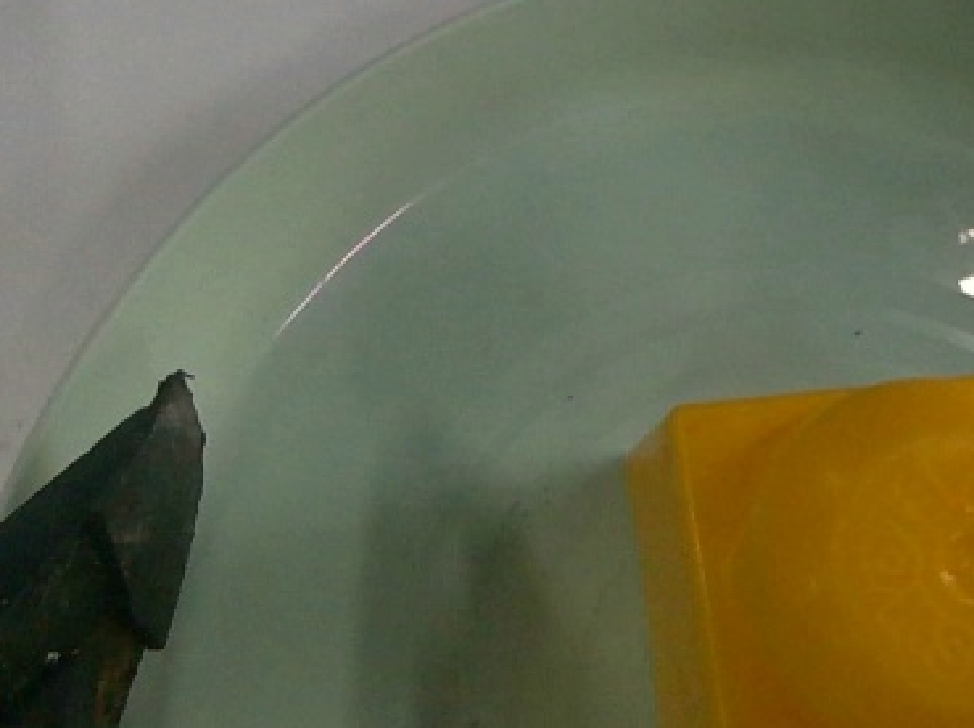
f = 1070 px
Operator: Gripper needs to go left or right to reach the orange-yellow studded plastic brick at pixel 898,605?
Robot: Right.
